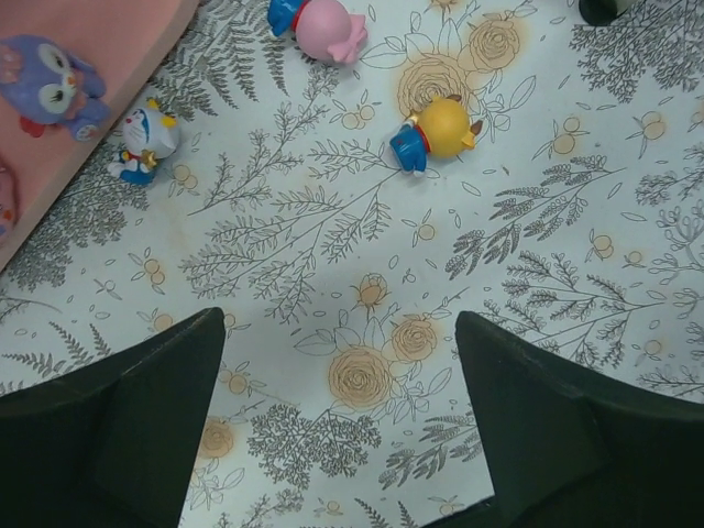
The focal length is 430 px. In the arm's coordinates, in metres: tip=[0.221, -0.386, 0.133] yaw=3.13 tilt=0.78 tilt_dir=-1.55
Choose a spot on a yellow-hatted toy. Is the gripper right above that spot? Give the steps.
Yellow-hatted toy: pixel (441, 131)
Spot straight below the gripper: (348, 280)
Error right in the picture ~ 0.048 m
Error up in the picture ~ 0.081 m
Picture right, in the arm's axes = (cos(yaw), sin(yaw)) = (cos(3.13), sin(3.13)) = (-1.000, 0.012)
Picture up, in the arm's axes = (-sin(yaw), cos(yaw)) = (-0.012, -1.000)
Move = error right * picture right + error up * picture up = 0.048 * (-1.000, 0.012) + 0.081 * (-0.012, -1.000) = (-0.049, -0.080) m
New position = tip + move = (0.221, -0.386) + (-0.049, -0.080) = (0.172, -0.466) m
Length of the move = sqrt((-0.049)**2 + (-0.080)**2) = 0.094 m
Lined up (within 0.02 m)? 0.094 >= 0.02, so no
